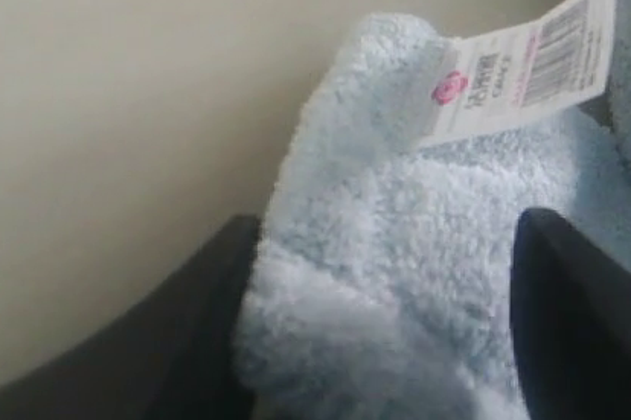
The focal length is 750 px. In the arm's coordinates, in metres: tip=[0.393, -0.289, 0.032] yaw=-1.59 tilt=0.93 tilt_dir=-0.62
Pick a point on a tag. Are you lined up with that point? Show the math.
Tag: at (525, 64)
Spot straight below the gripper: (402, 300)
Error right in the image ≈ 0.024 m
Error up in the image ≈ 0.044 m
Image right, in the arm's axes = (cos(yaw), sin(yaw)) = (cos(-1.59), sin(-1.59)) = (-0.019, -1.000)
Image up, in the arm's axes = (-sin(yaw), cos(yaw)) = (1.000, -0.019)
Move = error right · image right + error up · image up = 0.024 · (-0.019, -1.000) + 0.044 · (1.000, -0.019) = (0.044, -0.025) m
Goal = tip + move = (0.393, -0.289) + (0.044, -0.025) = (0.437, -0.314) m
Length of the move = √(0.044² + (-0.025)²) = 0.051 m
Lined up (within 0.02 m)? 0.051 ≥ 0.02, so no
